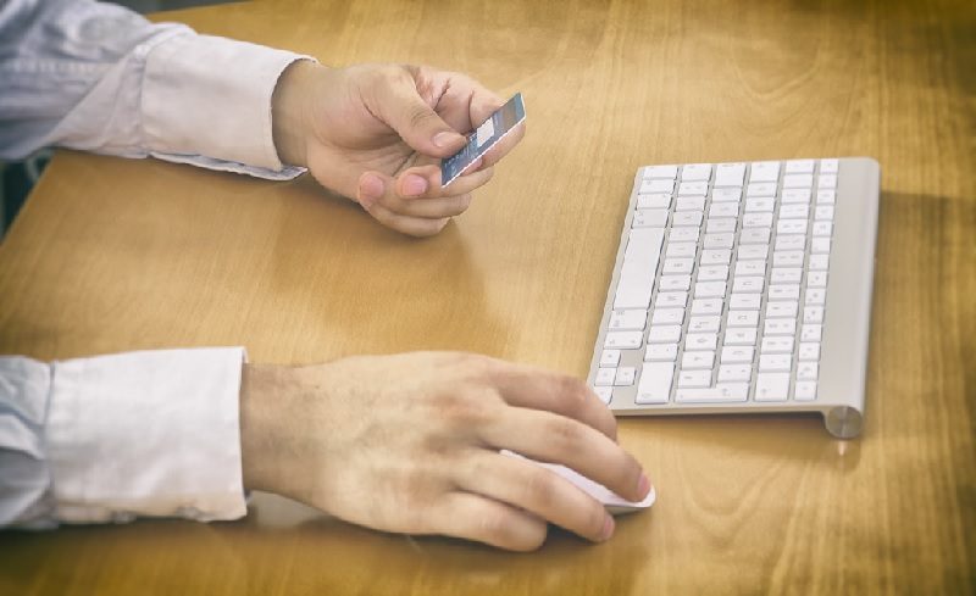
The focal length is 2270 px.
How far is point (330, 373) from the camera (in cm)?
108.6
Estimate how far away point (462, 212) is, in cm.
124.5
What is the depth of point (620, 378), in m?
1.10
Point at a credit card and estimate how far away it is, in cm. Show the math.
Position in the image: (484, 138)
Edge pixels: (441, 180), (521, 102)
Size in pixels = √((521 − 441)² + (180 − 102)²) = 112 px
Real size ≈ 6.0 cm
Depth = focal length × real size ÷ size in pixels = 2270 × 6.0 ÷ 112 = 121.6 cm
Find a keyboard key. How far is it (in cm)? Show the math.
Position in the image: (638, 268)
Edge pixels: (628, 307), (649, 228)
Size in pixels = √((649 − 628)² + (307 − 228)²) = 82 px
Real size ≈ 4.2 cm
Depth = focal length × real size ÷ size in pixels = 2270 × 4.2 ÷ 82 = 116.3 cm
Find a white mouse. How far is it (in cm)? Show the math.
Position in the image: (595, 488)
Edge pixels: (502, 450), (645, 508)
Size in pixels = √((645 − 502)² + (508 − 450)²) = 154 px
Real size ≈ 7.1 cm
Depth = focal length × real size ÷ size in pixels = 2270 × 7.1 ÷ 154 = 104.7 cm
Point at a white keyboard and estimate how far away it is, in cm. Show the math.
Position in the image: (742, 290)
Edge pixels: (595, 390), (876, 202)
Size in pixels = √((876 − 595)² + (390 − 202)²) = 338 px
Real size ≈ 16.8 cm
Depth = focal length × real size ÷ size in pixels = 2270 × 16.8 ÷ 338 = 112.8 cm
